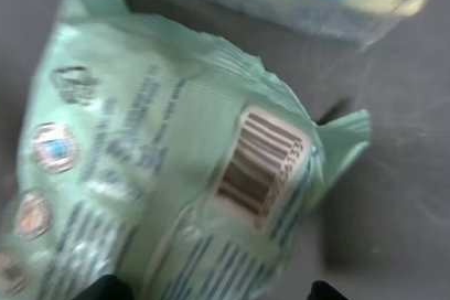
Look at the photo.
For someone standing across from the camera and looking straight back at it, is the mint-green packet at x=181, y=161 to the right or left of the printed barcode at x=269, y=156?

right

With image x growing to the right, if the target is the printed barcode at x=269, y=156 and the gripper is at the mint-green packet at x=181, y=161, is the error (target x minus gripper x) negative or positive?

positive

